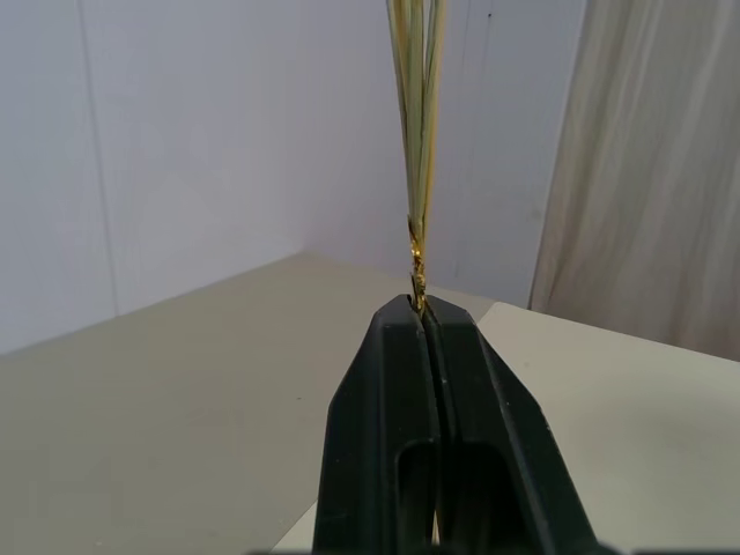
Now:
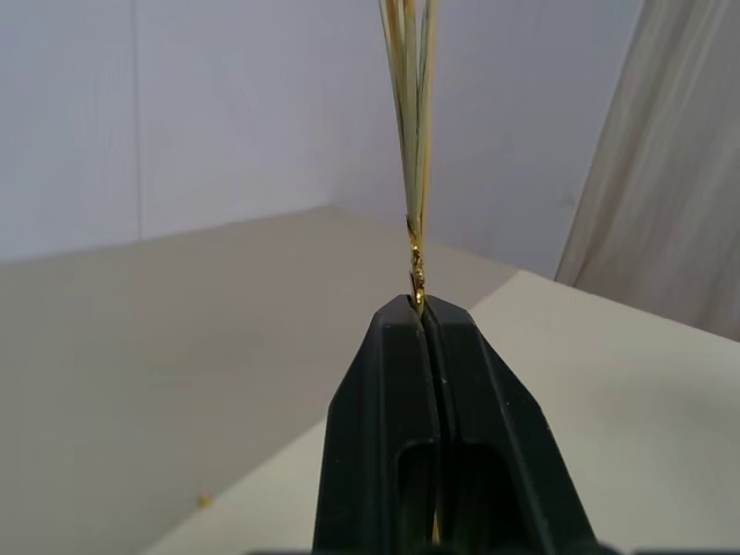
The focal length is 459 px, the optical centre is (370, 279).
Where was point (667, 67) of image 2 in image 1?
[611, 82]
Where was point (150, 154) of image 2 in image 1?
[119, 231]
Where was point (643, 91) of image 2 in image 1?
[592, 105]
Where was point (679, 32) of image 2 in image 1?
[617, 50]
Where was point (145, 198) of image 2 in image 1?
[117, 275]
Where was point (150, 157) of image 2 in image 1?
[119, 235]
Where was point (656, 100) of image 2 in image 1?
[604, 112]
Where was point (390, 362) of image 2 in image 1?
on the gripper
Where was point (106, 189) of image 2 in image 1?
[77, 272]
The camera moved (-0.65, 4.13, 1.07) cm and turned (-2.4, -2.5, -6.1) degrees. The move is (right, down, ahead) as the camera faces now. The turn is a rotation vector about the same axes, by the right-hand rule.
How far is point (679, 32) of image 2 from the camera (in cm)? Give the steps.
Match in image 1: (617, 50)
Lens distortion: small
Without the rotation = (617, 50) rotated by (2.4, 2.5, 6.1) degrees = (675, 49)
Parallax in y = 49 - 32 = 17 px
Pixels from centre = 49 - 279 = -230 px
Depth = (focal length · move down - pixels from centre · move ahead) / parallax = (459 · 4.13 - (-230) · 1.07) / 17 = (1895.67 - (-246.1)) / 17 = 2141.77 / 17 = 126.0 cm
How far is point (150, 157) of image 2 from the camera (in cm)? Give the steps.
Match in image 1: (119, 235)
Lens distortion: small
Without the rotation = (119, 235) rotated by (2.4, 2.5, 6.1) degrees = (150, 192)
Parallax in y = 192 - 157 = 35 px
Pixels from centre = 192 - 279 = -87 px
Depth = (focal length · move down - pixels from centre · move ahead) / parallax = (459 · 4.13 - (-87) · 1.07) / 35 = (1895.67 - (-93.09)) / 35 = 1988.76 / 35 = 56.8 cm
